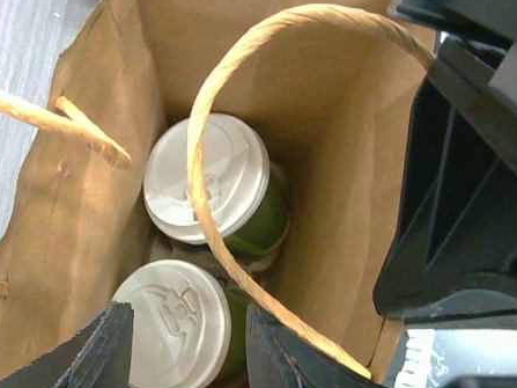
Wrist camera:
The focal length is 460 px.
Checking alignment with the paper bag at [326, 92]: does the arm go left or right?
right

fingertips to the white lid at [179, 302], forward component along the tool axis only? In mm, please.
~66 millimetres

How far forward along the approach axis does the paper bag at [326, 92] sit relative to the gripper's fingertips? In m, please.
~0.151 metres

